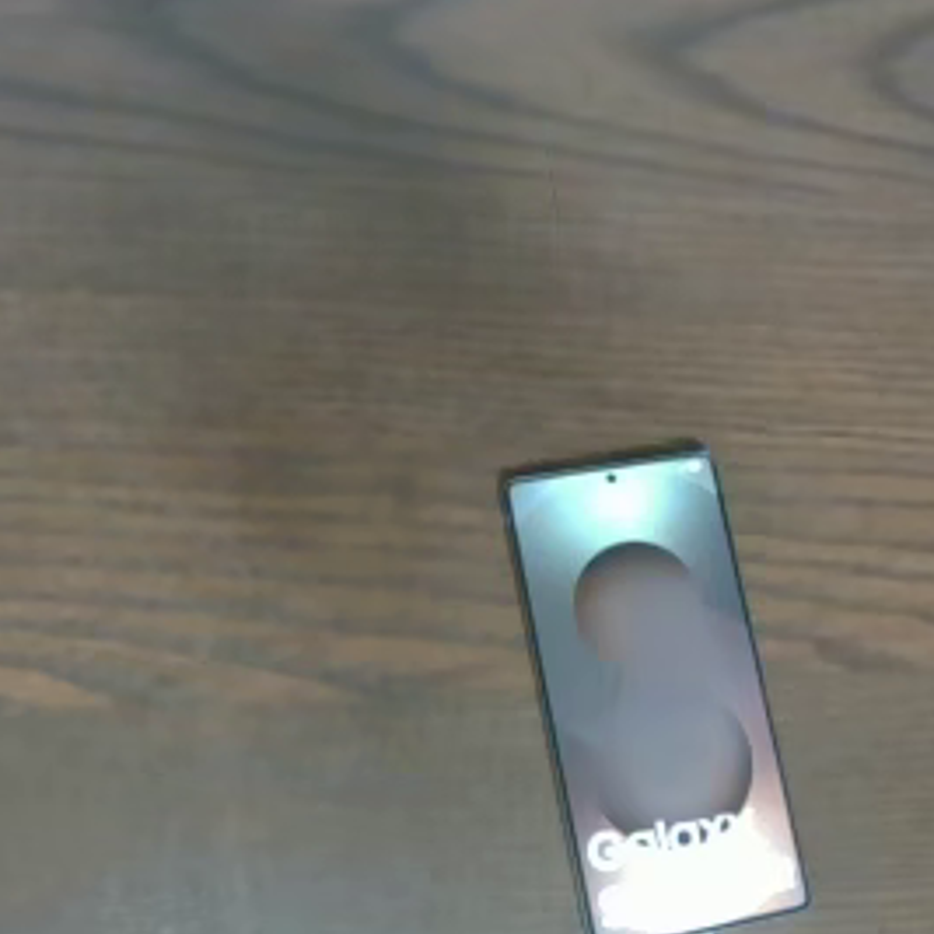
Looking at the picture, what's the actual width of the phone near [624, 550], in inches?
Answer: About 3.0 inches.
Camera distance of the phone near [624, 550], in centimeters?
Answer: About 39.1 centimeters.
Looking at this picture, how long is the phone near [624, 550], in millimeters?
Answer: About 163 millimeters.
